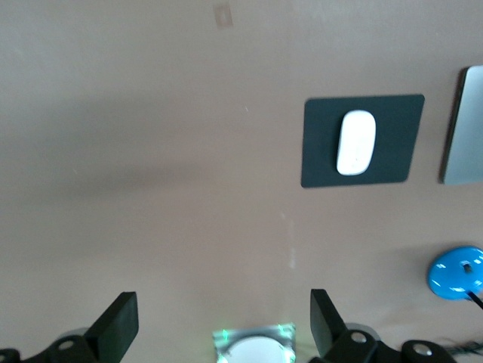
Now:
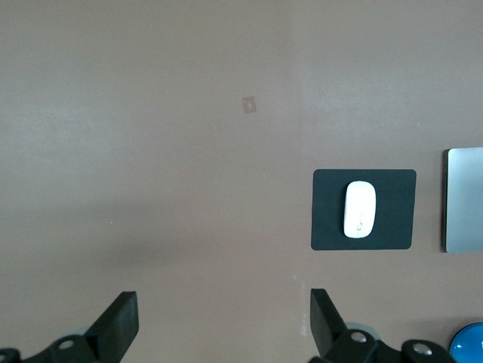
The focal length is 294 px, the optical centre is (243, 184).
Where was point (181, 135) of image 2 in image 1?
[140, 62]
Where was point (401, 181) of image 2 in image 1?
[406, 109]
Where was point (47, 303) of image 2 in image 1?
[26, 255]
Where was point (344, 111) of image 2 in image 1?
[346, 20]
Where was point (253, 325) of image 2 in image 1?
[242, 262]
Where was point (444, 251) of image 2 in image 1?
[442, 182]
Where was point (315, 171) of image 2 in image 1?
[307, 101]
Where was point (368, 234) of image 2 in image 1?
[363, 169]
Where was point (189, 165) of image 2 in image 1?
[154, 100]
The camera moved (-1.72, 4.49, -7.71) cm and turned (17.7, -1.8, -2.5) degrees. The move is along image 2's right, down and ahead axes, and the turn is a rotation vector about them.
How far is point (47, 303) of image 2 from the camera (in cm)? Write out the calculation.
Match in image 1: (26, 255)
Lens distortion: small
Corrected for the turn = (26, 255) rotated by (-17.7, 1.8, 2.5) degrees = (8, 348)
Disparity in y = 348 − 303 = 45 px
Pixels from centre = 348 − 184 = 164 px
Depth = (focal length × move down − pixels from centre × move ahead) / disparity = (294 × 4.49 − 164 × (-7.71)) / 45 = (1320.06 − (-1264.44)) / 45 = 2584.5 / 45 = 57.4 cm
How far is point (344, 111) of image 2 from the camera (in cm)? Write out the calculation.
Match in image 1: (346, 20)
Lens distortion: small
Corrected for the turn = (346, 20) rotated by (-17.7, 1.8, 2.5) degrees = (349, 127)
Disparity in y = 127 − 111 = 16 px
Pixels from centre = 127 − 184 = -57 px
Depth = (focal length × move down − pixels from centre × move ahead) / disparity = (294 × 4.49 − (-57) × (-7.71)) / 16 = (1320.06 − 439.47) / 16 = 880.59 / 16 = 55.0 cm
